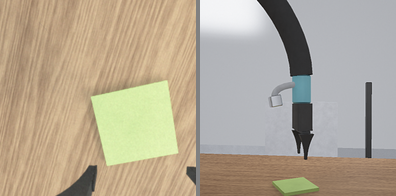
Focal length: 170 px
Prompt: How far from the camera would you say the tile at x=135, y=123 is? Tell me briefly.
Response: The camera depth at the tile at x=135, y=123 is 0.172 m.

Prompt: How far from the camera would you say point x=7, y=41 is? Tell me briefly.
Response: The camera depth at point x=7, y=41 is 0.186 m.

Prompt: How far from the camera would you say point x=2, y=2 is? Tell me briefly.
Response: The camera depth at point x=2, y=2 is 0.183 m.

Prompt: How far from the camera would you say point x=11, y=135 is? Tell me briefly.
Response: The camera depth at point x=11, y=135 is 0.196 m.

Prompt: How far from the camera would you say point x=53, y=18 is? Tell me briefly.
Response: The camera depth at point x=53, y=18 is 0.179 m.

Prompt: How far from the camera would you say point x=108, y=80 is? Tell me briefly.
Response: The camera depth at point x=108, y=80 is 0.178 m.

